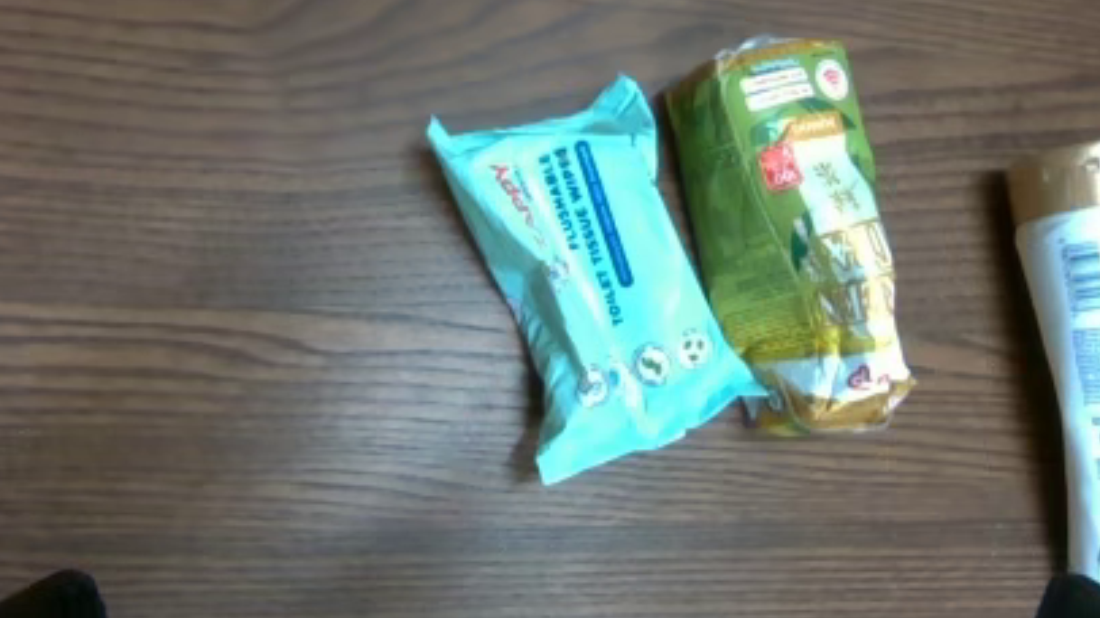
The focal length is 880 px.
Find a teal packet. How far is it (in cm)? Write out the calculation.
Pixel: (554, 182)
Edge pixels: (548, 119), (656, 446)
Size in the image = √((656 - 548)² + (446 - 119)²) = 344 px
Real size ≈ 11.4 cm
Distance from the camera = focal length × real size / size in the image = 880 × 11.4 / 344 = 29.2 cm
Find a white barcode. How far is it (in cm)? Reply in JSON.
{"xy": [1082, 264], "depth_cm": 32.5}
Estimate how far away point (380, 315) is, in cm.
29.9
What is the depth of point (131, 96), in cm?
28.9
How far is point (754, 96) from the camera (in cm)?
29.3
